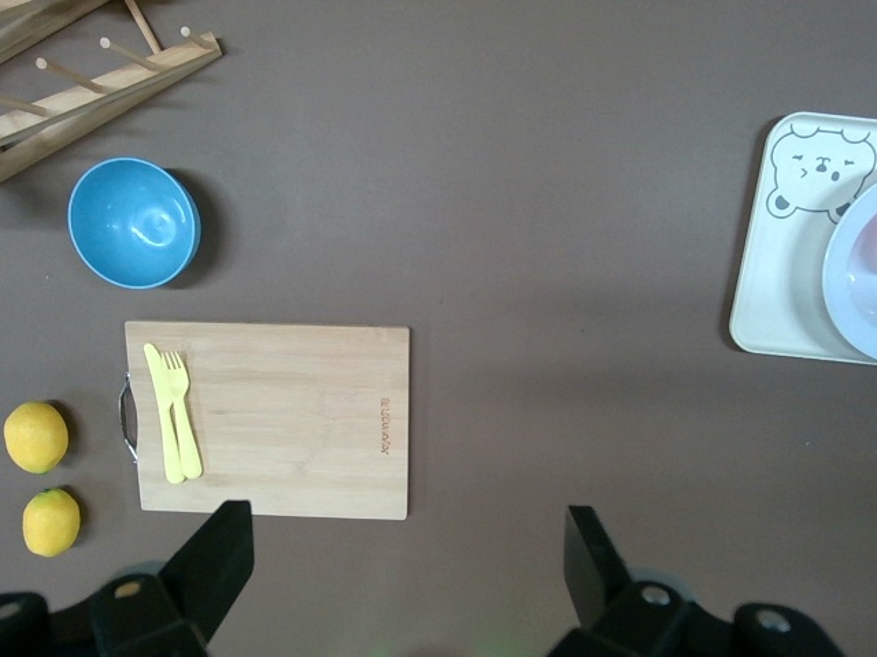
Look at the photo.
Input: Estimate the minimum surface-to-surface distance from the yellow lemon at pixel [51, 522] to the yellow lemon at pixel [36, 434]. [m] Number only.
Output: 0.035
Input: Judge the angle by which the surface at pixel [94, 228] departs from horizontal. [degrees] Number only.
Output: 47
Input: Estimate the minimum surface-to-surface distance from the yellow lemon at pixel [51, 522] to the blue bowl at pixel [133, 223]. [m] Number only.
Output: 0.277
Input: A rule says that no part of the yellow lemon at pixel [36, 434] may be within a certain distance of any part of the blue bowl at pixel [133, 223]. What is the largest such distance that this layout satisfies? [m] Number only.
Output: 0.179
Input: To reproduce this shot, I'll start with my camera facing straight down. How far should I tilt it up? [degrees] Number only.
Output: 10
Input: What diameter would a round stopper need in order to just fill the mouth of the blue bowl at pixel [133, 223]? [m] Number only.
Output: 0.121
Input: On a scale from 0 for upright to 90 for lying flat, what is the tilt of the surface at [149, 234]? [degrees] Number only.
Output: 82
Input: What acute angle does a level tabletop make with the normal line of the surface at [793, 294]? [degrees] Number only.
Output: 89
